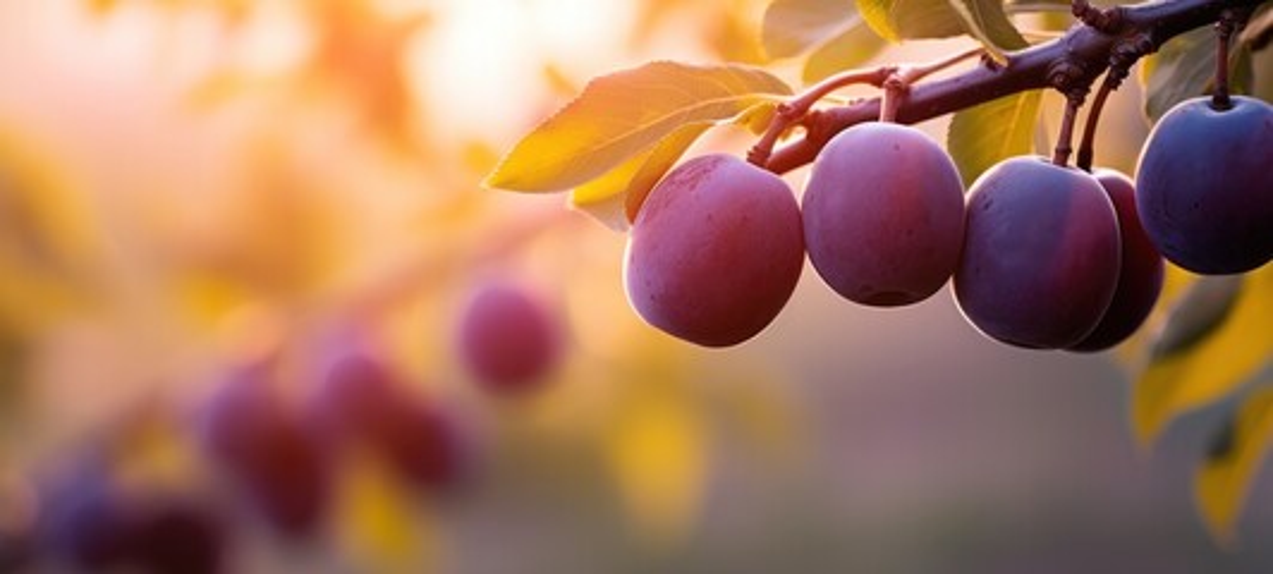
- Tell me how wide the plum located at [714, 252] is. (Unit: cm) Tell me briefly.
- I'd say 4.5 centimetres.
- How long is the leaf located at [628, 120] from one end to the other (cm)? Tell me briefly.
- Maybe 7.5 centimetres.
- What's the depth of the plum located at [714, 252] in this frame (cm)? Tell me briefly.
- Close to 58.8 centimetres.
